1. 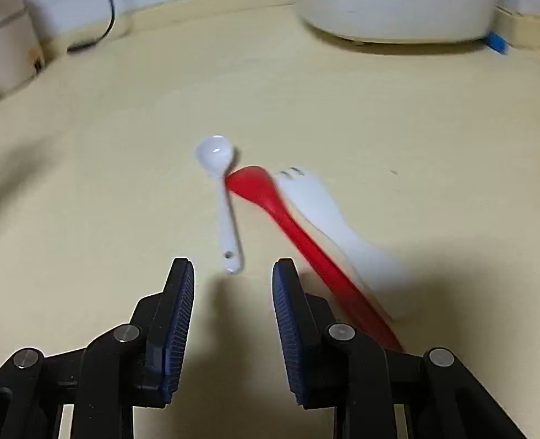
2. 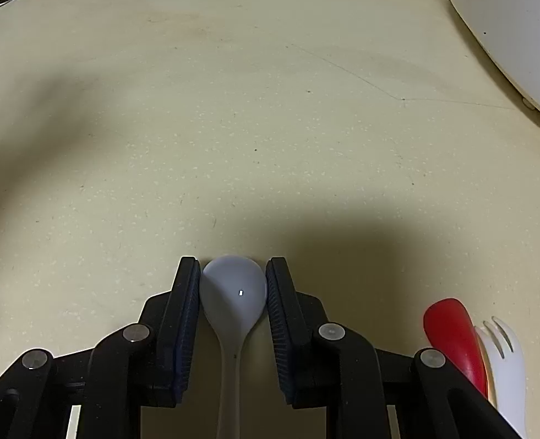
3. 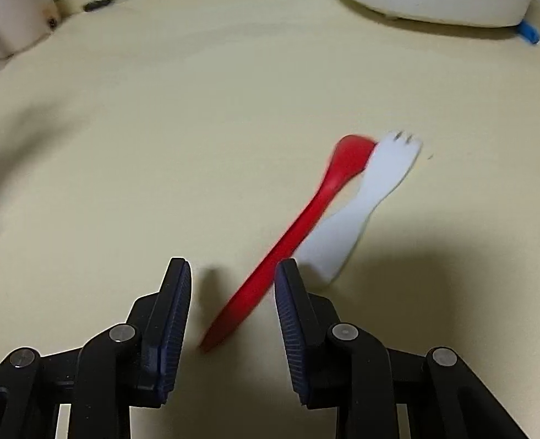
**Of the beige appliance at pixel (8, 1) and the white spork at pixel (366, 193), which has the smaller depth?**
the white spork

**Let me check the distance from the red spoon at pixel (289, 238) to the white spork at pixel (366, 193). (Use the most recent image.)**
5 cm

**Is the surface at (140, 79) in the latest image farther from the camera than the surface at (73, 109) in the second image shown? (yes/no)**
yes

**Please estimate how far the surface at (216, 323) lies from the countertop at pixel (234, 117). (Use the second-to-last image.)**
12 cm

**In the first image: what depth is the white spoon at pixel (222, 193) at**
20 cm

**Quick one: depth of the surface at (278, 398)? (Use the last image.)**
12 cm

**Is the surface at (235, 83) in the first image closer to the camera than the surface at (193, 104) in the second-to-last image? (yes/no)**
no

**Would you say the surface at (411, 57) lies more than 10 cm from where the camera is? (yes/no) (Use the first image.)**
yes

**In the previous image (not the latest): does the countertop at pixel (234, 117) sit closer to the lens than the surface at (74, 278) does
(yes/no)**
no

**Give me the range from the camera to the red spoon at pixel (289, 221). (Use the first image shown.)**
18 cm

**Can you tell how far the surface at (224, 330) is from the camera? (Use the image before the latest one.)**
11 cm

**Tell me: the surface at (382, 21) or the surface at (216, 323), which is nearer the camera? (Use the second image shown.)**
the surface at (216, 323)

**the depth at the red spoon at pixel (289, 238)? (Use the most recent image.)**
16 cm

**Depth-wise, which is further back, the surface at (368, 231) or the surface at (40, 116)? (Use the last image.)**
the surface at (40, 116)

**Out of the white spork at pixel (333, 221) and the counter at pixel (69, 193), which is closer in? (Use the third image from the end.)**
the white spork

